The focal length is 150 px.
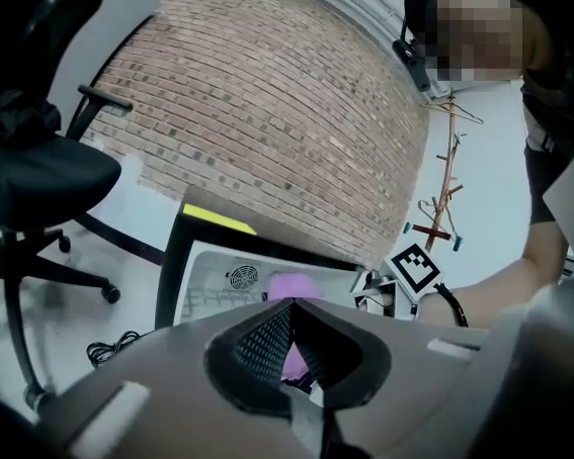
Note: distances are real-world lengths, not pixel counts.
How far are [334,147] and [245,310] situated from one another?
3.364 feet

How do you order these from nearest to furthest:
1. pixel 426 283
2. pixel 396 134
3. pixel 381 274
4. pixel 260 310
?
pixel 260 310 → pixel 426 283 → pixel 381 274 → pixel 396 134

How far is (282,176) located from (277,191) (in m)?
0.090

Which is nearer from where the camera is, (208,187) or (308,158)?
(208,187)

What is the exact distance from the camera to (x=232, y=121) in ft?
2.209

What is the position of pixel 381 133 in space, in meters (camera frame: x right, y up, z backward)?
(0.728, 0.747, -0.951)

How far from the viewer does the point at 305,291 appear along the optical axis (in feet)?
0.679

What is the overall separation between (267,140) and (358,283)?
792 mm

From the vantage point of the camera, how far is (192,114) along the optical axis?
603 millimetres

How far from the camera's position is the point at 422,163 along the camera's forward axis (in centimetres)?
118.0

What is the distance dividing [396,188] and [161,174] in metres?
1.653

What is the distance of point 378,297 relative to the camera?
0.159m

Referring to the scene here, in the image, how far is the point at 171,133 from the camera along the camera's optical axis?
0.596 m

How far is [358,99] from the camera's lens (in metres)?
0.832

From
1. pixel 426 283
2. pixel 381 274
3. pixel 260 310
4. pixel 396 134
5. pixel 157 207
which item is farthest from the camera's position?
pixel 396 134

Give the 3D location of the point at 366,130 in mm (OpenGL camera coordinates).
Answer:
(575, 718, -909)

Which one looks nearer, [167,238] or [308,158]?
[167,238]

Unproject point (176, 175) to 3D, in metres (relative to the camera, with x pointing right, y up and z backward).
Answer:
(-0.558, 0.269, -0.658)

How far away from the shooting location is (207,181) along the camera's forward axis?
2.339 ft

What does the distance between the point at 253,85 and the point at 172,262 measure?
38.51 inches

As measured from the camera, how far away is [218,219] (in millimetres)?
157

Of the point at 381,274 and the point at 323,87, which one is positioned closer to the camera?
the point at 381,274

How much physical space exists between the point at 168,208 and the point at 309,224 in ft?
2.608
